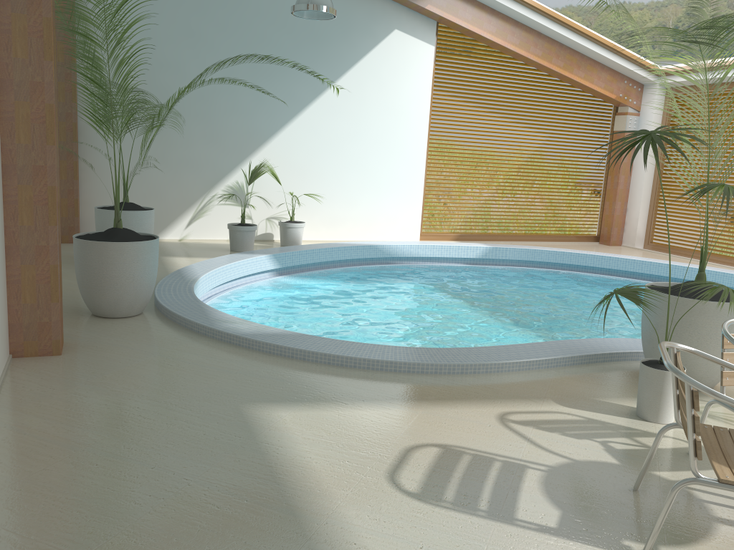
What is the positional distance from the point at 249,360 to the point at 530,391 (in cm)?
188

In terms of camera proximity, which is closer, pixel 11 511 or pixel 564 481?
pixel 11 511

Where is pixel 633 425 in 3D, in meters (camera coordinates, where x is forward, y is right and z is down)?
(3.65, 1.53, 0.86)

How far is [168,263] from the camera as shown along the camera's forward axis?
768 centimetres

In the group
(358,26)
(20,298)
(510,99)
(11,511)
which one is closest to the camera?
(11,511)

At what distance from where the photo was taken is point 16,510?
8.00 ft

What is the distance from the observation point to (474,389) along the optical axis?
4.07 metres

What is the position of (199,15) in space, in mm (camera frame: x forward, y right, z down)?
(9021, -2375, -3688)

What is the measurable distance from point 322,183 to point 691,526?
324 inches

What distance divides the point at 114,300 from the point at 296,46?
5.95m

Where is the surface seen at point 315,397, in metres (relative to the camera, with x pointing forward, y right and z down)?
(3.75, -0.30, 0.73)

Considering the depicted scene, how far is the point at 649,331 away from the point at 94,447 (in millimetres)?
3534

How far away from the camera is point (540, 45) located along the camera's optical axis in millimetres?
10887

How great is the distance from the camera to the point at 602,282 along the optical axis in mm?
9757

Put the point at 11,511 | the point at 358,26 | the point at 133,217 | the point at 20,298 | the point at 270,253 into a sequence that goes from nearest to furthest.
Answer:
1. the point at 11,511
2. the point at 20,298
3. the point at 133,217
4. the point at 270,253
5. the point at 358,26

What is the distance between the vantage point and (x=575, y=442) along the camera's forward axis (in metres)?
3.36

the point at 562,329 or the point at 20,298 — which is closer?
the point at 20,298

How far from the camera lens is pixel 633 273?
10.3 metres

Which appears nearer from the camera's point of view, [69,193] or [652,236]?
[69,193]

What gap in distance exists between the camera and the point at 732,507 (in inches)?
110

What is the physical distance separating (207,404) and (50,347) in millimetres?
1360

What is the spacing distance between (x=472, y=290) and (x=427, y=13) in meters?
4.71

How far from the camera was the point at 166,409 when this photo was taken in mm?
3448
